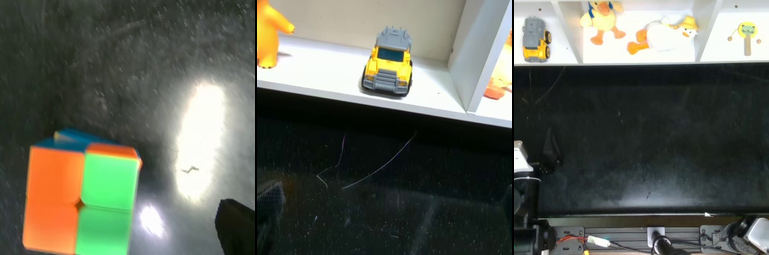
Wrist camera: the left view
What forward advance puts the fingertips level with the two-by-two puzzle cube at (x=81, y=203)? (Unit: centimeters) The approach depth from the fingertips to the two-by-two puzzle cube at (x=81, y=203) is about 0.8 cm.
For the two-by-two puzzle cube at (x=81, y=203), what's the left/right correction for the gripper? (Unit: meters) The left/right displacement of the two-by-two puzzle cube at (x=81, y=203) relative to the tool tip is 0.012 m to the left.
